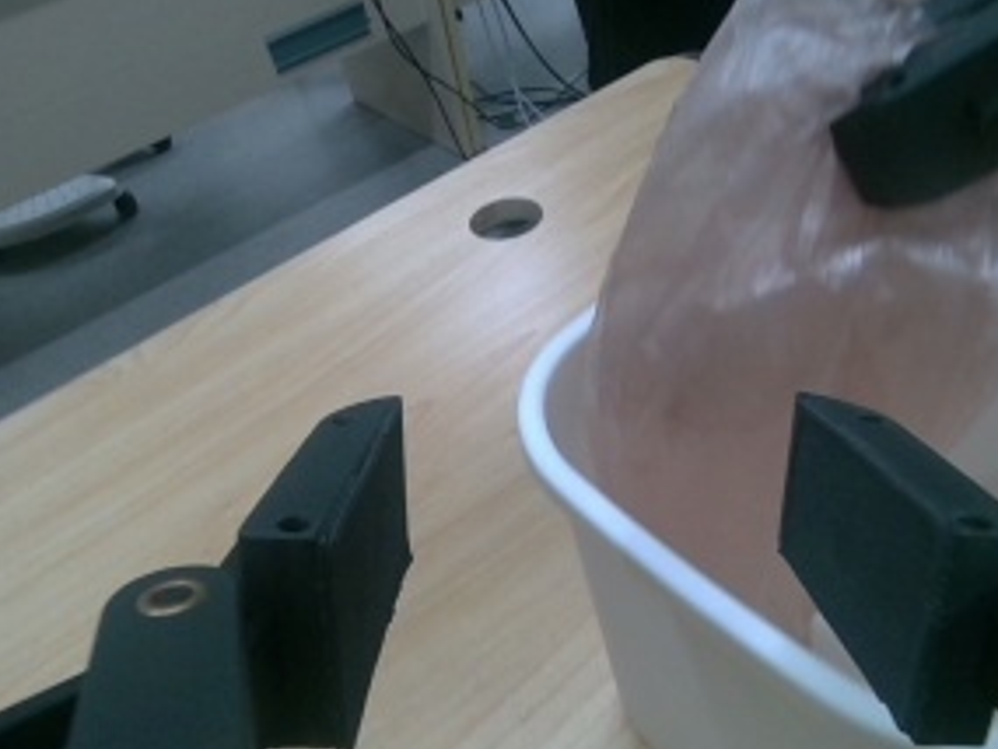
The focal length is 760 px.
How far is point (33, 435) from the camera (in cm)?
43.5
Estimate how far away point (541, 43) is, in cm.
201.9
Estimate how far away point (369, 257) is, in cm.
50.6
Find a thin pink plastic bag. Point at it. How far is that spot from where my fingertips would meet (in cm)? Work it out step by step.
Where the fingertips would meet: pixel (588, 452), depth ≈ 11.2 cm
Thin pink plastic bag: pixel (782, 292), depth ≈ 13.4 cm
Ahead = object depth - fingertip depth = 13.4 - 11.2 = 2.2 cm
Right of the fingertips ≈ 3.6 cm
Down from the fingertips ≈ -2.7 cm
Straight-line distance = sqrt(ahead^2 + right^2 + down^2) = sqrt(2.2^2 + 3.6^2 + (-2.7)^2) = 5.0 cm
